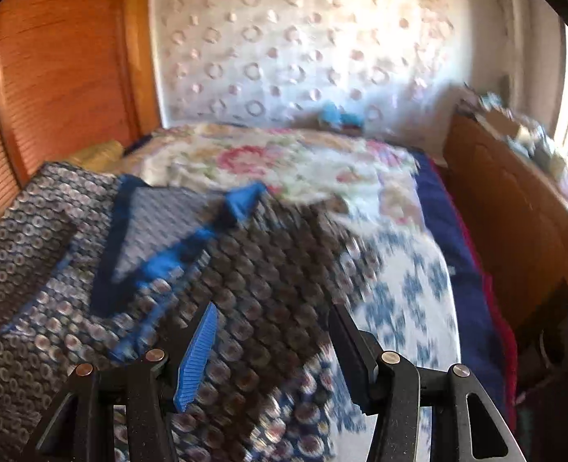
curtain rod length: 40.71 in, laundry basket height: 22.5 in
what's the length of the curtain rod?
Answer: 40.71 in
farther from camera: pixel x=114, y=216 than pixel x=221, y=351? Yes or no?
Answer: yes
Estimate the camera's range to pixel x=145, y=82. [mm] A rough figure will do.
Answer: 1601 millimetres
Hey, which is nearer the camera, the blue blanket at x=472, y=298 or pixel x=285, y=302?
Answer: pixel x=285, y=302
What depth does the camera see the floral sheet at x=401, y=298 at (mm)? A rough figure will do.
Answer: 211 millimetres
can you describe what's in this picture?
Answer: a black two-fingered gripper is reaching toward a rumpled dark patterned cloth with blue edging, with lighter floral and leafy fabrics spread around it.
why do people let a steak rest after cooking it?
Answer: resting helps the meat hold on to its juices when it's cut.
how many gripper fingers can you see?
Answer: two
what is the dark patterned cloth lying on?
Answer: it's lying on what looks like a bed covered with light patterned fabric.
